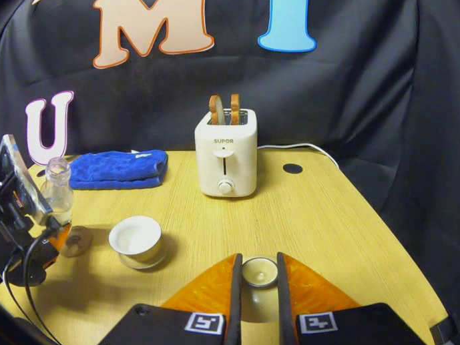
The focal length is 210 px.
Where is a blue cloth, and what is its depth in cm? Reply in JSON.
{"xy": [109, 171], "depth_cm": 48.7}
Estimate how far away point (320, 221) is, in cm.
40.2
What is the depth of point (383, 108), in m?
0.600
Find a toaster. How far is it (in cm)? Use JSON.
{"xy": [225, 142], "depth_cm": 40.3}
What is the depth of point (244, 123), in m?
0.500
